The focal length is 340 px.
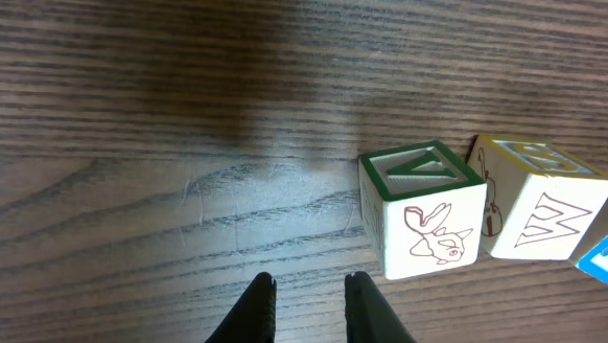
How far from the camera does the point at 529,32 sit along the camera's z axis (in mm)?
103

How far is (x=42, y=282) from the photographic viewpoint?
13.1 centimetres

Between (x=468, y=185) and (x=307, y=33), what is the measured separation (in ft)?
0.204

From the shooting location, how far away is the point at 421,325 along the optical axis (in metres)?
0.167

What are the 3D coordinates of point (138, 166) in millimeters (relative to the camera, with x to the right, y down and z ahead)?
(-54, -2, 112)

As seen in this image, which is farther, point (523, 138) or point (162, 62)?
point (523, 138)

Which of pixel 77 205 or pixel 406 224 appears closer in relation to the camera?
pixel 406 224

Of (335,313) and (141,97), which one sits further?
(335,313)

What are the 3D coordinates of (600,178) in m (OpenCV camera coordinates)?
(0.086, 0.002, 0.096)

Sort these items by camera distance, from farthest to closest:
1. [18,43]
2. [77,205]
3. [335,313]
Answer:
[335,313] > [77,205] > [18,43]

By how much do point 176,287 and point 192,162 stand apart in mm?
58

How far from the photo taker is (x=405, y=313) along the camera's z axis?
6.33 inches

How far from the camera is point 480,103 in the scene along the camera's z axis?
0.113 m

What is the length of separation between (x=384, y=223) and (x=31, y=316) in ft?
0.486

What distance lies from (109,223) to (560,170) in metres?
0.148

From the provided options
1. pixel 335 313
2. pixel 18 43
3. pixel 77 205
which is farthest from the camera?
pixel 335 313

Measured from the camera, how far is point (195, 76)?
0.328 feet

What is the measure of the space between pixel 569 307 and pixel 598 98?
0.379 ft

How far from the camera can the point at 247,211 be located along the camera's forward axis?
0.408 feet

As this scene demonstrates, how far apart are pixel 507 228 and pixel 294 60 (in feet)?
0.267

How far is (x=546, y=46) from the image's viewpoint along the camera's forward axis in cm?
10.6

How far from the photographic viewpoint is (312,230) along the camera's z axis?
0.431ft

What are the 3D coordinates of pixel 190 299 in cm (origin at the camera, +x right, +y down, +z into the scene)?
(-4.8, 5.4, 14.3)
